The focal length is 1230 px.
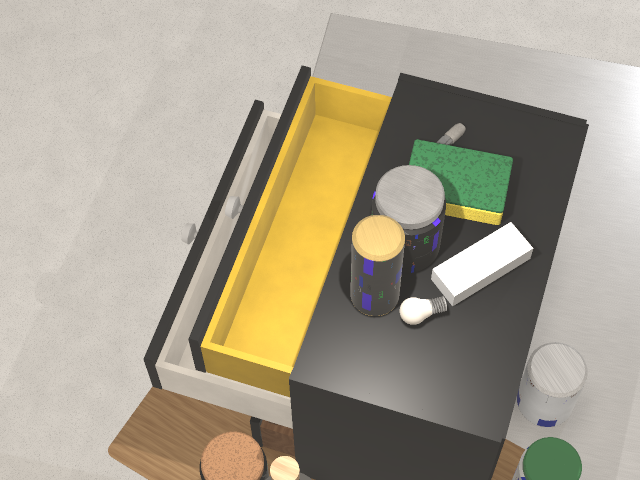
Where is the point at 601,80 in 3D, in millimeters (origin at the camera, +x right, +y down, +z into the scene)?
(427, -242, 1863)

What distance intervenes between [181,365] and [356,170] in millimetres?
325

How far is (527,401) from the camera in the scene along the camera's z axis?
5.109 ft

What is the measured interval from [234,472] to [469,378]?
31.1 cm

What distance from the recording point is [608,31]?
110.50 inches

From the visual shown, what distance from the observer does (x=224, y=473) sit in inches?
55.90

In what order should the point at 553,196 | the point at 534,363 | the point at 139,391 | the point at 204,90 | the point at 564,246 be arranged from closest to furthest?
the point at 553,196, the point at 534,363, the point at 564,246, the point at 139,391, the point at 204,90

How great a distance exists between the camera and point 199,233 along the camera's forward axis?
59.50 inches

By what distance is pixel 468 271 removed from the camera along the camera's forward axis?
1328mm

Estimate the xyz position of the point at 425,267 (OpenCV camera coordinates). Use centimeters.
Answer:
(11.6, 3.0, 135.0)

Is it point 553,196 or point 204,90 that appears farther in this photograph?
point 204,90

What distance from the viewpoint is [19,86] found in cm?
274.7

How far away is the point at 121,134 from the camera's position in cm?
268.2

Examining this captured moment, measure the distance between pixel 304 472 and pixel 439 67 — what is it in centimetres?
67.7

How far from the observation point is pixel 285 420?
1462 mm

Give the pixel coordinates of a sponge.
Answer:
(467, 179)

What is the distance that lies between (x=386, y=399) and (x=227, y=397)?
252mm

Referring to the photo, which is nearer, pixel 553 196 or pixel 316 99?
pixel 553 196

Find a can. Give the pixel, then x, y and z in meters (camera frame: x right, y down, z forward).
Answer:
[376,264], at (0.056, 0.024, 1.222)
